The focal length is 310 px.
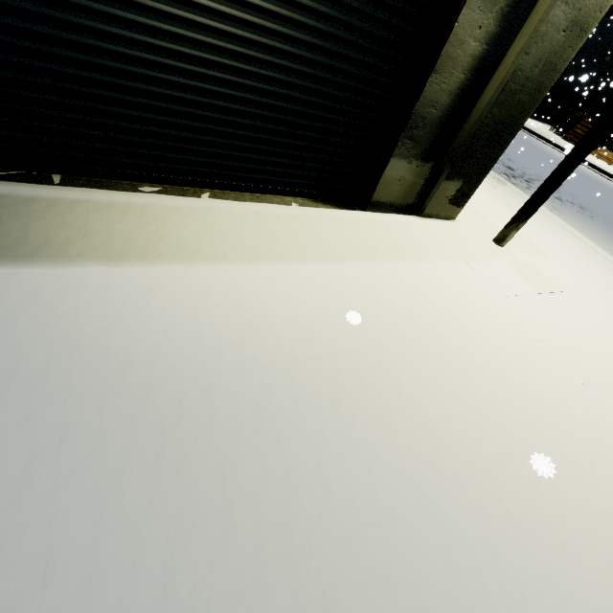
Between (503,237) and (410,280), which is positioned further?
(503,237)

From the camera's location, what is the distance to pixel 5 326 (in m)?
2.12

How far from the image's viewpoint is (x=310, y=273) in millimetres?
3480

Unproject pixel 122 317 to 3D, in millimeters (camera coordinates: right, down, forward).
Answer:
(-1457, 87, 2422)

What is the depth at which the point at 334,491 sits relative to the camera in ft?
6.66

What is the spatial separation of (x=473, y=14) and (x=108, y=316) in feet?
16.4

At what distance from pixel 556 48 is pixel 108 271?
5.91 meters

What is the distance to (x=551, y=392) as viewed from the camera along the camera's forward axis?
11.0 feet

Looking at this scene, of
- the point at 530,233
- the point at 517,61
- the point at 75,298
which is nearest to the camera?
the point at 75,298

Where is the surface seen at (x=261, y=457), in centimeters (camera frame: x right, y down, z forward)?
(-30, 100, 203)

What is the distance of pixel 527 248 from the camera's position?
19.8 feet

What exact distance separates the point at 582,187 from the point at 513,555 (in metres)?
17.9

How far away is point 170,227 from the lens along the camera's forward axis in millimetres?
3303

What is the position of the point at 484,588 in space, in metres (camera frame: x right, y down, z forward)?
(1.10, 1.75, 1.90)

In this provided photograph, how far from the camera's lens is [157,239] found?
10.3ft

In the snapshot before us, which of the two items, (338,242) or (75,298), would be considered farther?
(338,242)

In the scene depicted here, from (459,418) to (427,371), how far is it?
487 mm

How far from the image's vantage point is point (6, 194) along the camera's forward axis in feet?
9.63

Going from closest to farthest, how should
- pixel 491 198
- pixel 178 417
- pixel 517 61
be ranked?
pixel 178 417 → pixel 517 61 → pixel 491 198

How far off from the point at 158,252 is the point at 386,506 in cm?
289

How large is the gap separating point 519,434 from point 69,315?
12.9 ft

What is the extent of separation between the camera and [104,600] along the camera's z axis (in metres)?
1.43

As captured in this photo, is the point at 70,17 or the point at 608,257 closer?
the point at 70,17
